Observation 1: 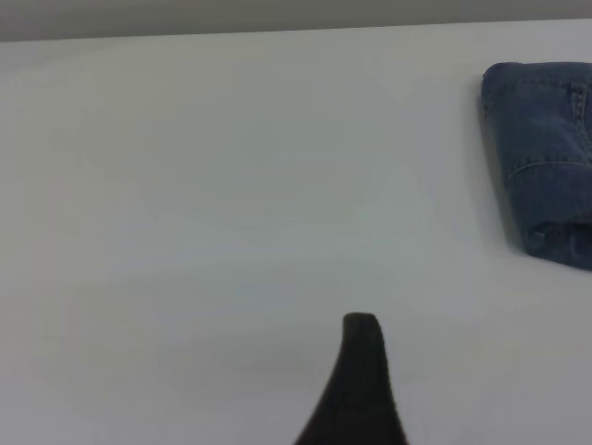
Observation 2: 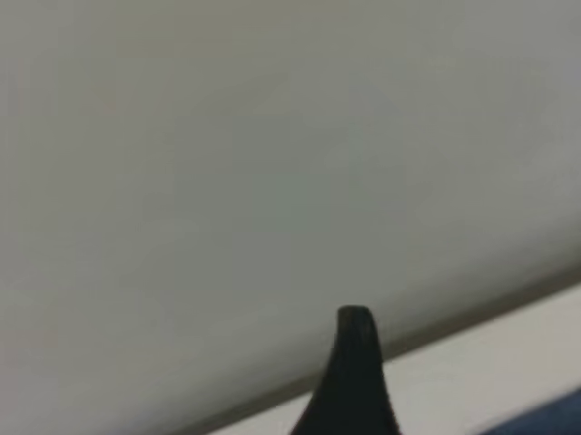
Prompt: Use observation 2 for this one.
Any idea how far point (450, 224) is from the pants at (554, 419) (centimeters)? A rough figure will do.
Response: 25

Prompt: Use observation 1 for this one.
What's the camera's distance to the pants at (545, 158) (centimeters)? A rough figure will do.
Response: 52

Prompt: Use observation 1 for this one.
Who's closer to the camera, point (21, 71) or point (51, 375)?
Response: point (51, 375)

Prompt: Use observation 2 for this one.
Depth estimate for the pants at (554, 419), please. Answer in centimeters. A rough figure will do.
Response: 59

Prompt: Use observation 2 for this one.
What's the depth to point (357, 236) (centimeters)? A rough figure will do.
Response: 51

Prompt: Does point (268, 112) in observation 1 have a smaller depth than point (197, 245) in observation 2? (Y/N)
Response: N

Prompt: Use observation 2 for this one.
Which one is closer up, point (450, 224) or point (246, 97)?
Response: point (246, 97)

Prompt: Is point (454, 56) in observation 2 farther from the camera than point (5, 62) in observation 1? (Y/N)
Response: N

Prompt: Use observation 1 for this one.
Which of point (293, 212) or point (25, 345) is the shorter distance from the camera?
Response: point (25, 345)

